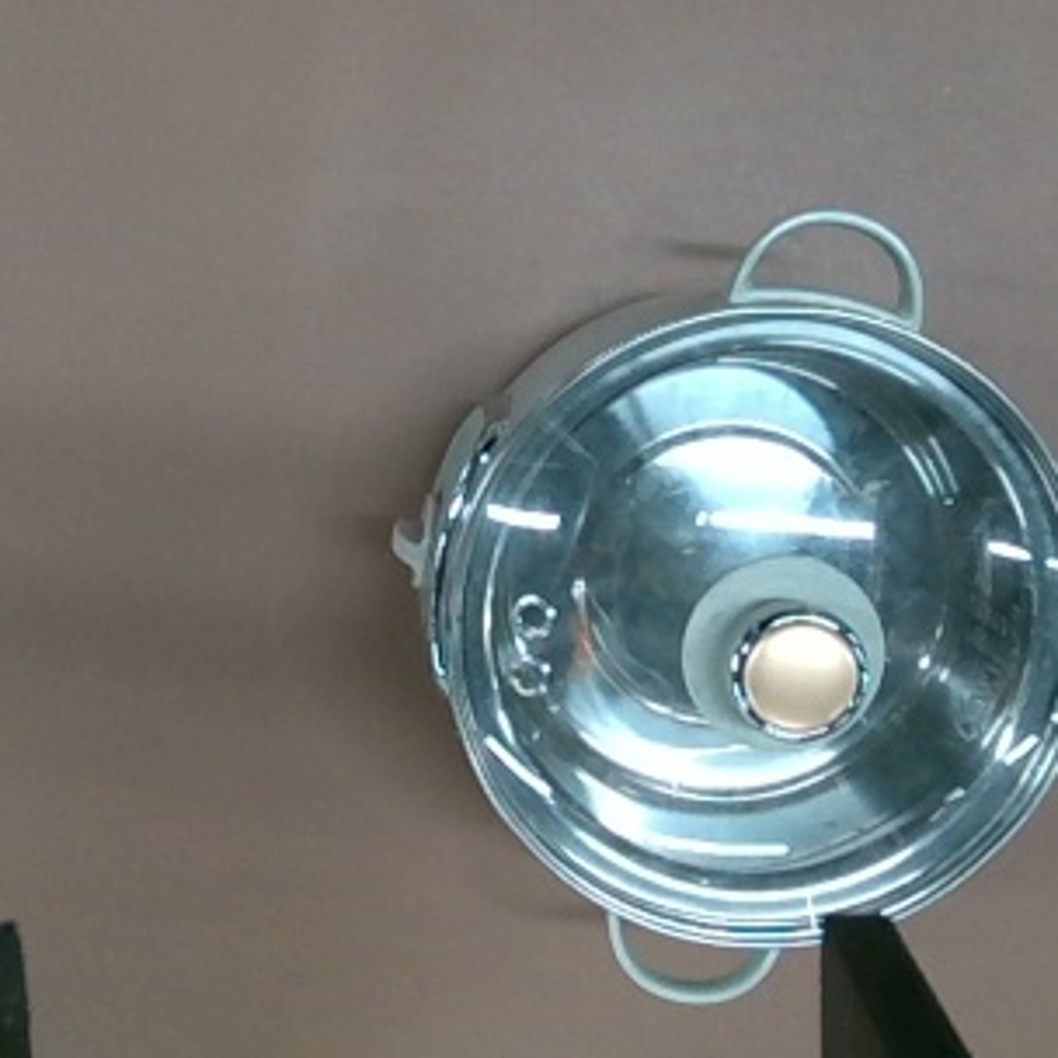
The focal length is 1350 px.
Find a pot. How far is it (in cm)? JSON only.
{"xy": [701, 488], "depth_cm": 58.9}
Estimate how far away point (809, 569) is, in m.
0.471
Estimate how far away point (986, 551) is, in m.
0.540
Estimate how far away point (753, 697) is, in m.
0.450
